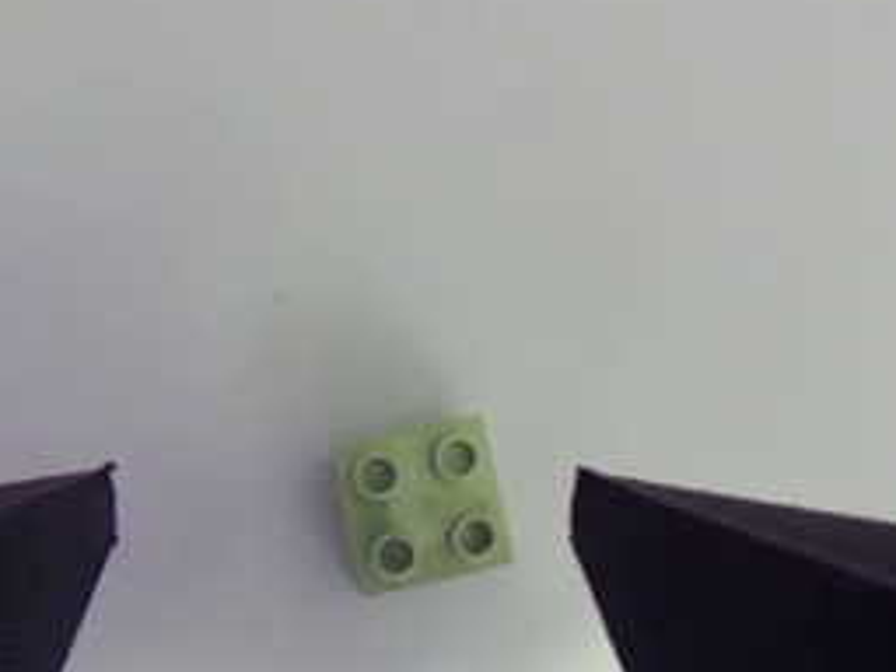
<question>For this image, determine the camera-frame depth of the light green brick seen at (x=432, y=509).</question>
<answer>Roughly 155 mm.</answer>
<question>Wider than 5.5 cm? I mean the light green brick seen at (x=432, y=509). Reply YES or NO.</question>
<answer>NO.</answer>
